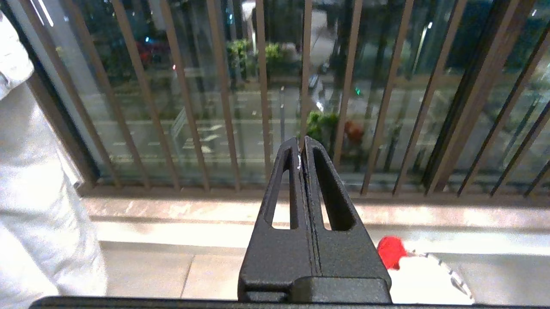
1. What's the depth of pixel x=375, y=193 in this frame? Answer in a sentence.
The distance between the lens and pixel x=375, y=193 is 44.4 inches.
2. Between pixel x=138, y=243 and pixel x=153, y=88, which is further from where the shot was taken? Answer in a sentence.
Between pixel x=153, y=88 and pixel x=138, y=243, the one lying at greater depth is pixel x=138, y=243.
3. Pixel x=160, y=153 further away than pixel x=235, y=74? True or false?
True.
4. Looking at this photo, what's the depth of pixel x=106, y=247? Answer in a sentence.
Measured from the camera, pixel x=106, y=247 is 51.8 inches away.
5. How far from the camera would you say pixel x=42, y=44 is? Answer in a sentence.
Pixel x=42, y=44 has a depth from the camera of 33.6 inches.
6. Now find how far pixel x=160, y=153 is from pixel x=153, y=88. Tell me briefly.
Straight-line distance, pixel x=153, y=88 to pixel x=160, y=153: 11.2 inches.
